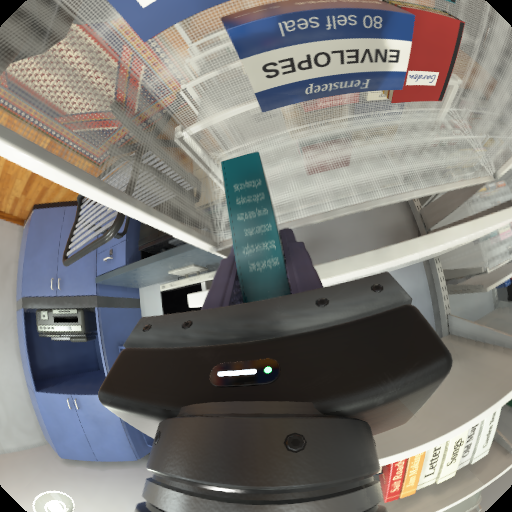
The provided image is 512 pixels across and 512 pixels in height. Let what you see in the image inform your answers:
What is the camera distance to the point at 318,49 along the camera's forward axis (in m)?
0.107

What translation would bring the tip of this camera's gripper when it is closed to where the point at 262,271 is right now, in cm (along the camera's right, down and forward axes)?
(-0.4, 1.8, -6.2)

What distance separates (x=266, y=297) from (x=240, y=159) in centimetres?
9.8

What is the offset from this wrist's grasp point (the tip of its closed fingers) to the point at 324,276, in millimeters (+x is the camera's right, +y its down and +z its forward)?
(68, 32, 36)

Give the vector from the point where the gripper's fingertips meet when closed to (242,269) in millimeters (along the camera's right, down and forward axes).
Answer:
(-16, 17, -60)

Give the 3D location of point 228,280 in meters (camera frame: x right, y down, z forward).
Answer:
(-0.016, 0.014, 0.119)

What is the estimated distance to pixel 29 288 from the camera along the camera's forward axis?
3.036ft

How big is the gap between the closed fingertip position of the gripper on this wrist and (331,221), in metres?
0.593

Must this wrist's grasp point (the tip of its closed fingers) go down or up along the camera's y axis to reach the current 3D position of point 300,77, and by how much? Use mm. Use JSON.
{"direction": "up", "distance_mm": 155}

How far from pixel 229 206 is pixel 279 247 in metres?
0.043

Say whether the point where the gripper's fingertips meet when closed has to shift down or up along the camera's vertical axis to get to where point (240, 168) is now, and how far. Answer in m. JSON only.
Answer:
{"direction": "up", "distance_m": 0.053}

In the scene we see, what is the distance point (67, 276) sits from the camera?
1.145 m

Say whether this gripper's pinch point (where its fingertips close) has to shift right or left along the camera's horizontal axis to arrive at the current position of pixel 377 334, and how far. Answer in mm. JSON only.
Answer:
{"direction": "right", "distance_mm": 24}

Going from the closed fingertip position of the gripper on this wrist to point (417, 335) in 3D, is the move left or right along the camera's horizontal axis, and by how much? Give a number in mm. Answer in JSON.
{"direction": "right", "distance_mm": 35}

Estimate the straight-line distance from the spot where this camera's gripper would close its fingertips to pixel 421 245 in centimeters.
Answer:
18.8

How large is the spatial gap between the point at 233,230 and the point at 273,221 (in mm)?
26

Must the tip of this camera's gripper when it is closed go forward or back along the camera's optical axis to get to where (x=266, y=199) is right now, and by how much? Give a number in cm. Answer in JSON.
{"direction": "back", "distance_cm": 5.5}

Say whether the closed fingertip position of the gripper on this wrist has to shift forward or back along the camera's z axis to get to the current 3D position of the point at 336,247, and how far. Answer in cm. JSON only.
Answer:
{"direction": "forward", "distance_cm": 49.7}

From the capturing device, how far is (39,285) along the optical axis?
38.85 inches

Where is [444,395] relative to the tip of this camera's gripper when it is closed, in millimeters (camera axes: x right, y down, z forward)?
(334, 263, 14)
